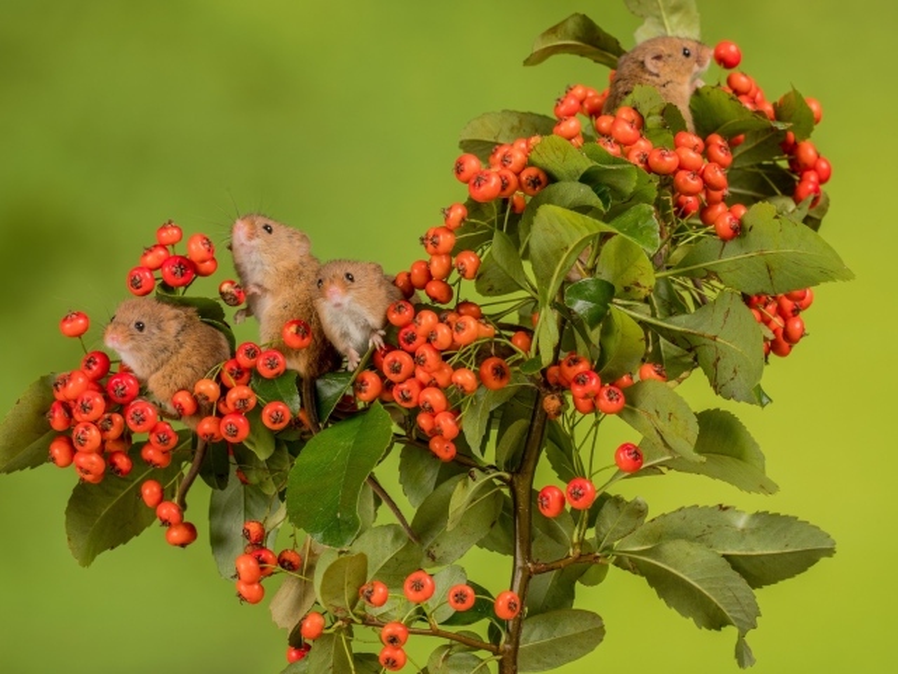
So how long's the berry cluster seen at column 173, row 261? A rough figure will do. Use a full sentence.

At its longest, the berry cluster seen at column 173, row 261 measures roughly 2 centimetres.

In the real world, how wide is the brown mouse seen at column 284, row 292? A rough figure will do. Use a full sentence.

The estimated width of the brown mouse seen at column 284, row 292 is 2 centimetres.

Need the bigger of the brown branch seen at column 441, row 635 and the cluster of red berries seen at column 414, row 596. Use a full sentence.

Comparing the brown branch seen at column 441, row 635 and the cluster of red berries seen at column 414, row 596, the one that measures more along its longest axis is the cluster of red berries.

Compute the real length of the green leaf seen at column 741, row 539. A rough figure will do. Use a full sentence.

The longest measurement of the green leaf seen at column 741, row 539 is around 5 centimetres.

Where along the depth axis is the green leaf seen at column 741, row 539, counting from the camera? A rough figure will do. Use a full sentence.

Seen from the camera, the green leaf seen at column 741, row 539 lies at a depth of 51 centimetres.

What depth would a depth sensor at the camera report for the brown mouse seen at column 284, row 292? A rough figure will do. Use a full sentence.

The depth of the brown mouse seen at column 284, row 292 is 50 centimetres.

